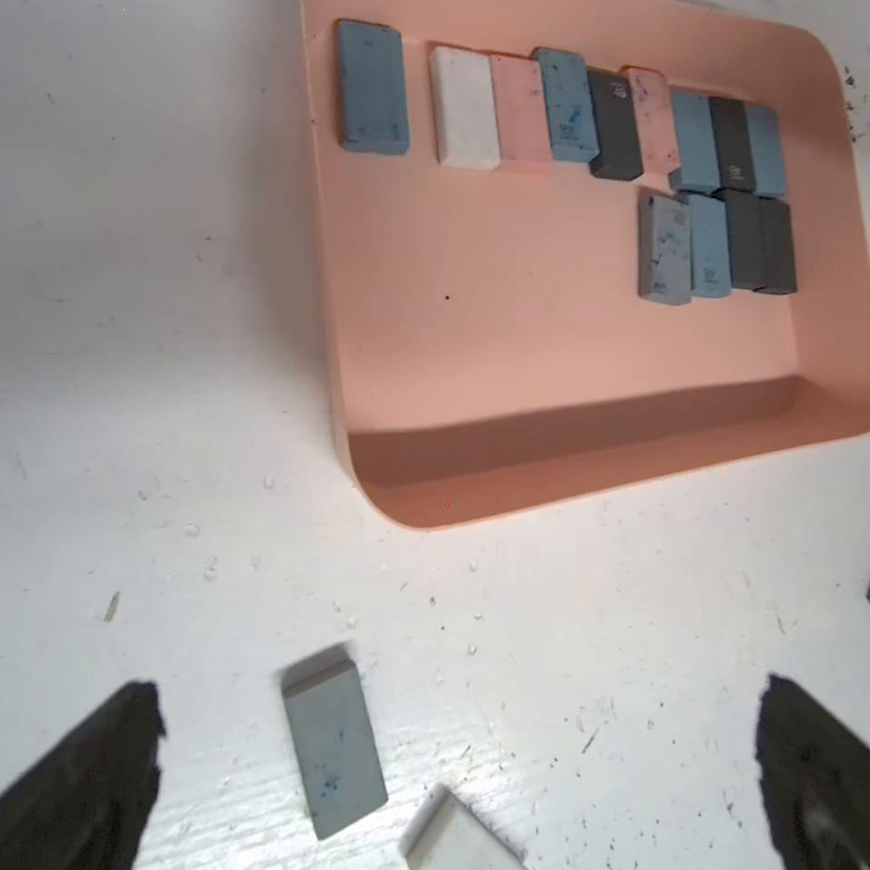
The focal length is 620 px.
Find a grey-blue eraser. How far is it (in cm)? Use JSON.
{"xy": [370, 45], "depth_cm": 23.2}
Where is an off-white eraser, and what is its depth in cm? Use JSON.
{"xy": [461, 71], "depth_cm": 24.9}
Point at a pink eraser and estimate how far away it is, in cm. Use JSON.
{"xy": [522, 117], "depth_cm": 25.8}
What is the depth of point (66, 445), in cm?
18.7
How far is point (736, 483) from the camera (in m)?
0.30
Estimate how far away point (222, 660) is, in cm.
19.9
